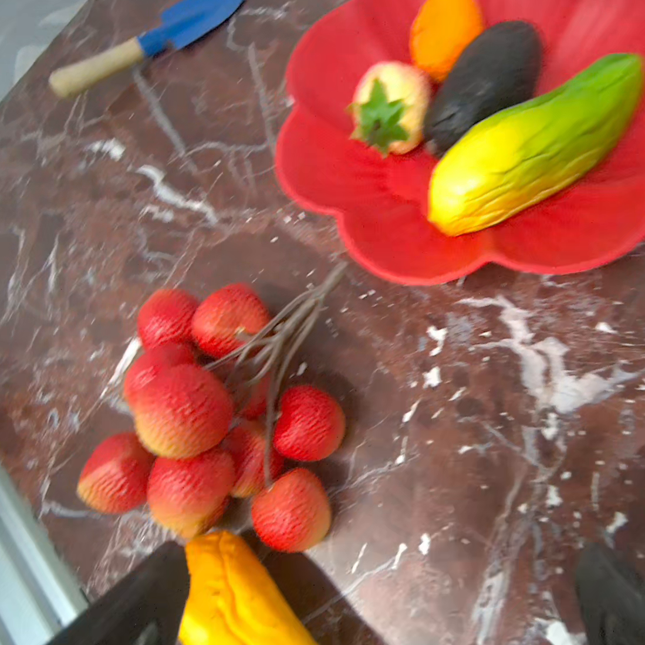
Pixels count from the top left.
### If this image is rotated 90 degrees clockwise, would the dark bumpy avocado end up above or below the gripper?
Below.

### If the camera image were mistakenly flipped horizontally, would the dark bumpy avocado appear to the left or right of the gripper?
Left.

